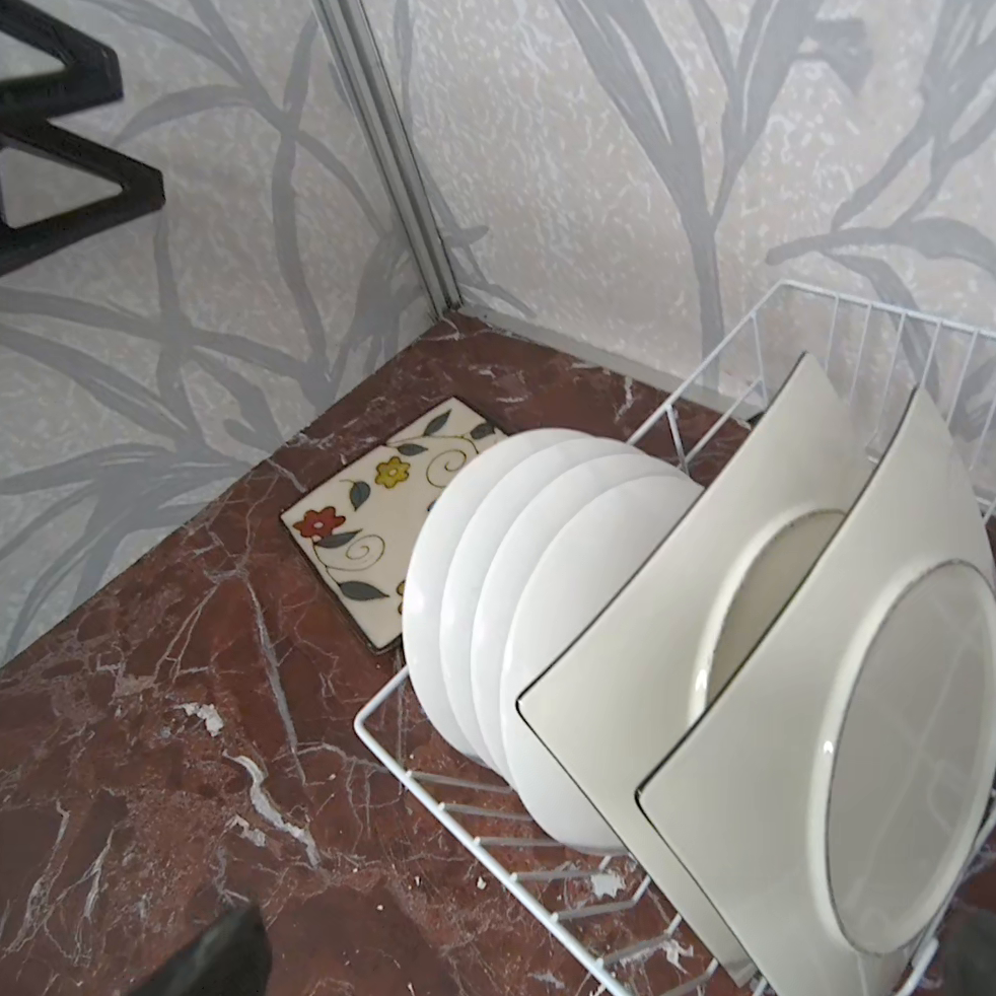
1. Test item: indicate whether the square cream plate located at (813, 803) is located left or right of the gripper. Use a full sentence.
The square cream plate located at (813, 803) lies to the gripper's right.
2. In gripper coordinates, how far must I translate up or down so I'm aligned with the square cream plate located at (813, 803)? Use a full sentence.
The gripper's vertical error to the square cream plate located at (813, 803), expressed in its own frame, is 0.097 m down.
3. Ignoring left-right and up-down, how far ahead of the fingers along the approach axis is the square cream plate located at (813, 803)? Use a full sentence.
The fingertips would come level with the square cream plate located at (813, 803) after a forward move of 0.116 m.
